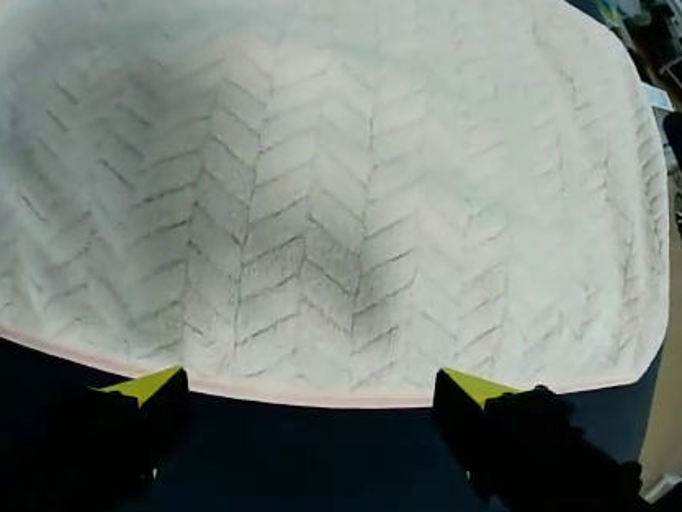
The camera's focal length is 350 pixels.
If I'm looking through this camera, how far away is the towel @ (277, 148), in centimeters?
~15.4cm
Is it the surface at (390, 54) or the surface at (249, 406) that's closer to the camera?
The surface at (249, 406)
please estimate depth for the surface at (118, 177)
Answer in centimeters.
~13.8cm
How far into the scene is the surface at (422, 254), counting from the camera, in centimeters?
~16.0cm
What's the range from the camera to the surface at (234, 118), in centimeters?
~15.2cm
Depth comparison between the surface at (311, 242) and the surface at (609, 213): which is farther?
The surface at (609, 213)
